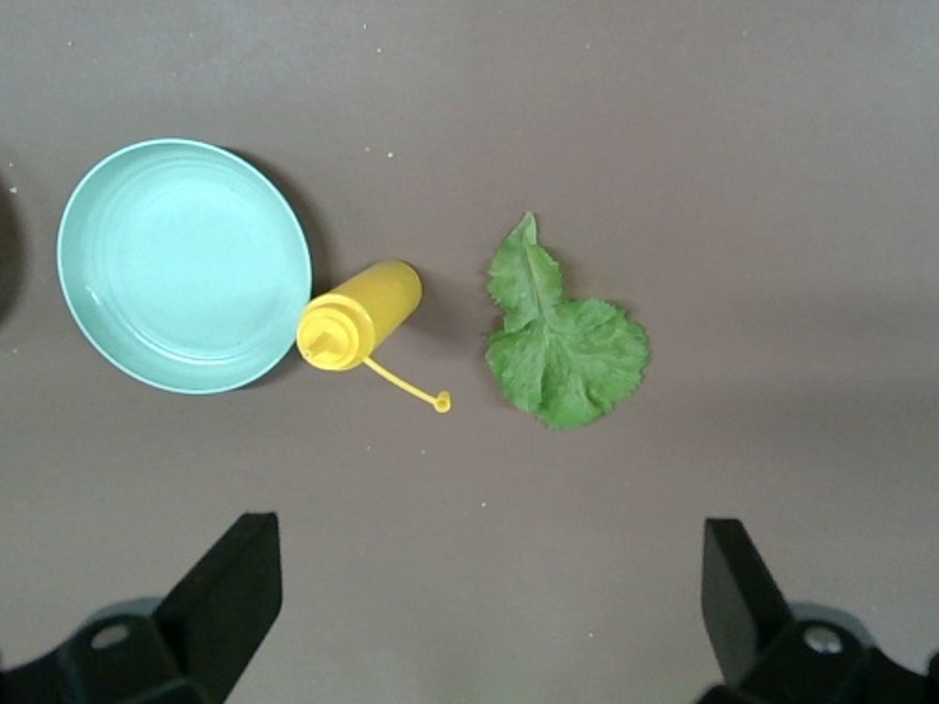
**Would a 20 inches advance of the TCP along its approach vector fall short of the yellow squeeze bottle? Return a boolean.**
false

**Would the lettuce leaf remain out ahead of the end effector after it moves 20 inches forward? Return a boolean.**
false

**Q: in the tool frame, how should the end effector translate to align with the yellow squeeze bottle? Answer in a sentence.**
The alignment correction needed for the yellow squeeze bottle in the gripper's frame is 4.0 inches left and 0.1 inches up.

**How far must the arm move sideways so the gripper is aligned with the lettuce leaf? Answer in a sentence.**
The lateral move that lines the hand up with the lettuce leaf is 1.1 inches right.

